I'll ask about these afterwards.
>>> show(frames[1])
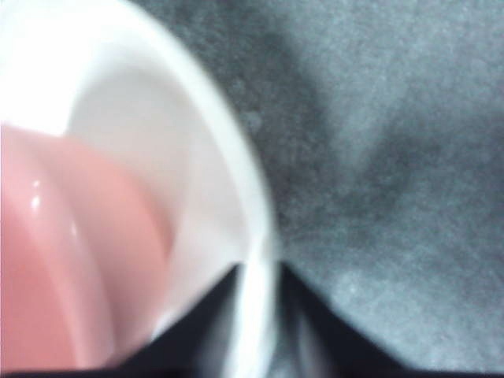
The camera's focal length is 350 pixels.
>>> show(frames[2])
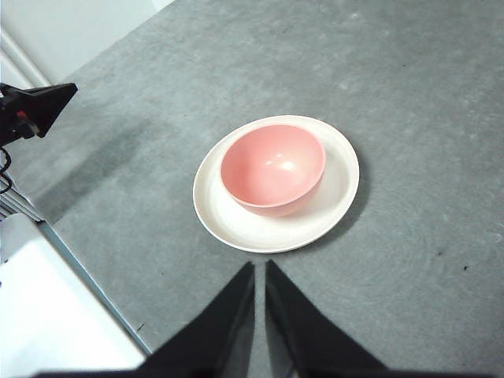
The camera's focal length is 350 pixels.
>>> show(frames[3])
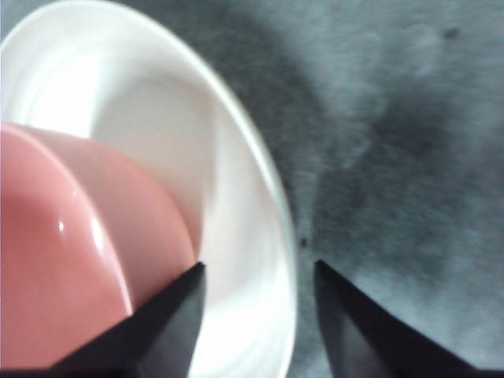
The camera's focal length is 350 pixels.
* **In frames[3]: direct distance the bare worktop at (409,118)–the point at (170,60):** 90mm.
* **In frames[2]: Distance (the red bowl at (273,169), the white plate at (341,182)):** 84mm.
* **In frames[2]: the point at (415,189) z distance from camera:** 394mm.
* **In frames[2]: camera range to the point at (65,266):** 448mm.
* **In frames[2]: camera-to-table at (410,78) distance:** 499mm.
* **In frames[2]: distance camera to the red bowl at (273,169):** 438mm.
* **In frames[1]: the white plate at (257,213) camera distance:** 141mm.
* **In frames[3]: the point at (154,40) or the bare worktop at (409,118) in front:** The bare worktop at (409,118).
